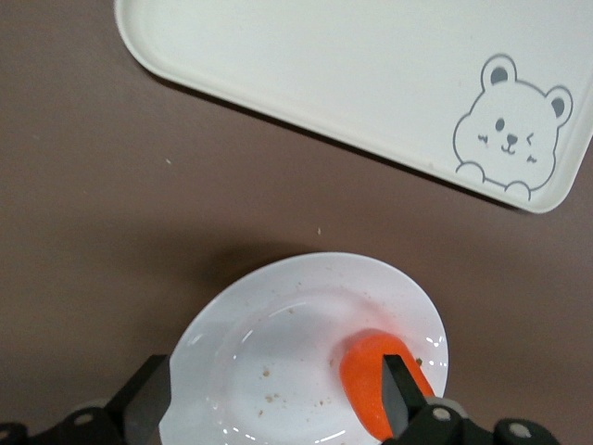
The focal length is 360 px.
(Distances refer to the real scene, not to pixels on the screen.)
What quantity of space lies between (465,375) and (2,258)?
1.291 ft

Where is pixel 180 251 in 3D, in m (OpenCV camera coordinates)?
(-0.084, 0.018, 0.253)

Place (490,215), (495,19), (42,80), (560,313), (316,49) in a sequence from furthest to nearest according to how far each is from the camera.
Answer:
(560,313)
(490,215)
(495,19)
(316,49)
(42,80)

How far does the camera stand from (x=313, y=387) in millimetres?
299

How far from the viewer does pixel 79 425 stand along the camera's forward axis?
100 millimetres

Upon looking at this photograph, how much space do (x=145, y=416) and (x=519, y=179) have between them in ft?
1.097

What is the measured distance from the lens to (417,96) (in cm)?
27.6

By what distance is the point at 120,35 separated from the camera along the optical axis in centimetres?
21.7

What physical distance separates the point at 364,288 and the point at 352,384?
7.5 centimetres

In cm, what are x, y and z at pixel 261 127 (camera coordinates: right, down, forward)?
(-2.6, -6.9, 25.1)

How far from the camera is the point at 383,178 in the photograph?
0.932 feet

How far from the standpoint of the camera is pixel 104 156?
0.227 metres

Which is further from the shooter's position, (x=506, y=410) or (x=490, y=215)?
(x=506, y=410)

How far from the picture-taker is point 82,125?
0.725 ft

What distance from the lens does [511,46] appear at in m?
0.290

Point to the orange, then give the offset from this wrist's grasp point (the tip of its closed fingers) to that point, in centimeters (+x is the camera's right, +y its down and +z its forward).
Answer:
[367,381], offset (6.2, 5.5, 10.6)

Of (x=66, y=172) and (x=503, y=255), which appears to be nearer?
(x=66, y=172)

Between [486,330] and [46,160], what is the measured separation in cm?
38.8
